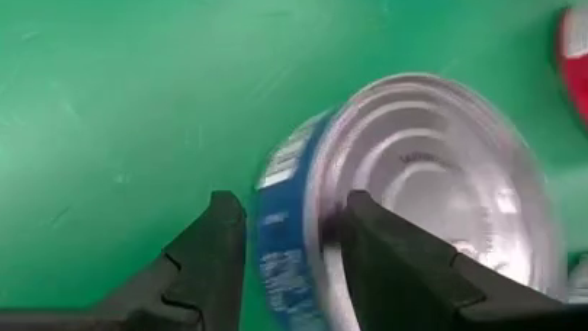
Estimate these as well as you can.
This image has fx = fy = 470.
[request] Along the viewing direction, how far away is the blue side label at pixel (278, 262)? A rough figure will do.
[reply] roughly 12 centimetres
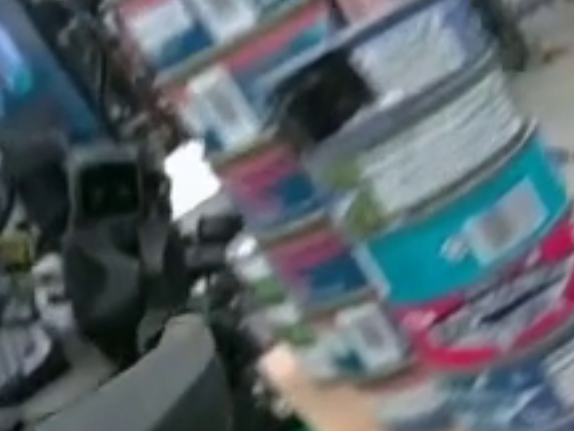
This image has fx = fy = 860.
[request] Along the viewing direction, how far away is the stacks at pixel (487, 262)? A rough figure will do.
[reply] roughly 29 centimetres
